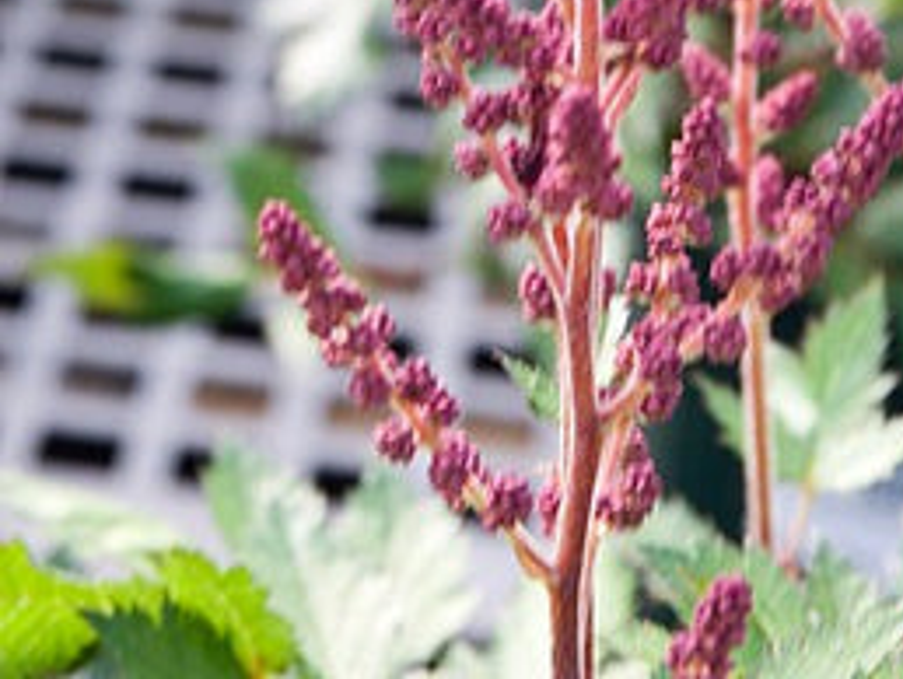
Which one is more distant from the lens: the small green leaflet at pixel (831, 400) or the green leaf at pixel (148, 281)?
Farther: the green leaf
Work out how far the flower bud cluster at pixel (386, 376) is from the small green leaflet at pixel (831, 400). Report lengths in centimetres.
16.4 cm or so.
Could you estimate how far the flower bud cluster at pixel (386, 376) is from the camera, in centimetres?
Its depth is about 72.0 cm.
